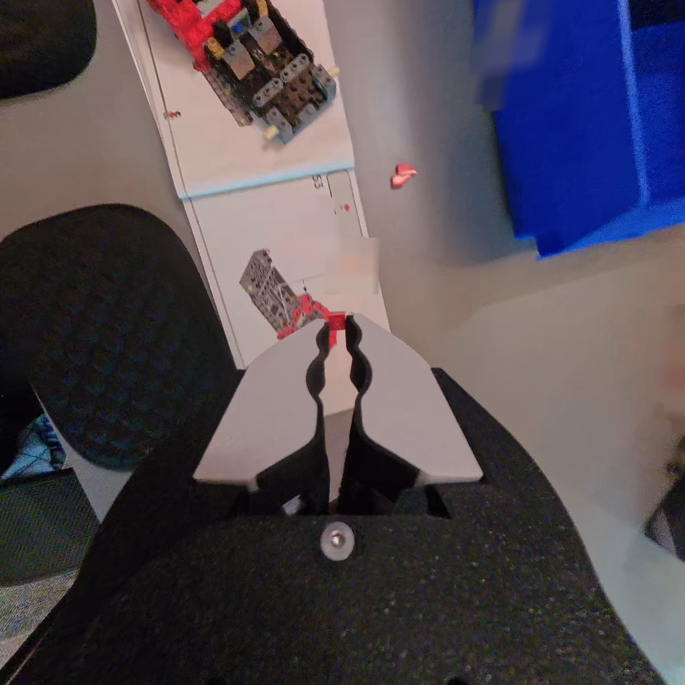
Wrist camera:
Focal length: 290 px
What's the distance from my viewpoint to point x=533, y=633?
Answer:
Approximately 40 millimeters.
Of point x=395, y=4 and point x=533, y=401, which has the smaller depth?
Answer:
It's point x=395, y=4.
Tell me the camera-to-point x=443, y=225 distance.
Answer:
It's roughly 232 millimeters from the lens.
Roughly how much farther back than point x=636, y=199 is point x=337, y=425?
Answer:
Approximately 108 millimeters.
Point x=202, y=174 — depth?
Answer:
200 millimeters from the camera.
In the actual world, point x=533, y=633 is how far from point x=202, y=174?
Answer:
It comes to 256 millimeters.
